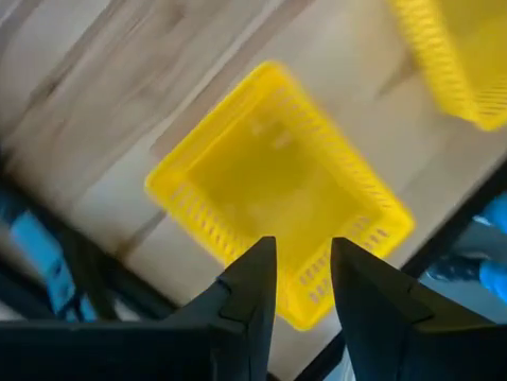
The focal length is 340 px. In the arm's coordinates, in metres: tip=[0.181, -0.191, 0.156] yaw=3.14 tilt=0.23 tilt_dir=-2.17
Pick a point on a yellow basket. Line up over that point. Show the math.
Yellow basket: pixel (262, 175)
Spot straight below the gripper: (263, 183)
Gap right in the image: about 0.000 m
Gap up in the image: about 0.006 m
Image right, in the arm's axes = (cos(yaw), sin(yaw)) = (cos(3.14), sin(3.14)) = (-1.000, 0.002)
Image up, in the arm's axes = (-sin(yaw), cos(yaw)) = (-0.002, -1.000)
Move = gap right * image right + gap up * image up = 0.000 * (-1.000, 0.002) + 0.006 * (-0.002, -1.000) = (0.000, -0.006) m
Target = tip + move = (0.181, -0.191) + (0.000, -0.006) = (0.181, -0.197) m
Length of the move = sqrt(0.000^2 + (-0.006)^2) = 0.006 m
Lined up before moving (within 0.02 m)? 0.006 < 0.02, so yes
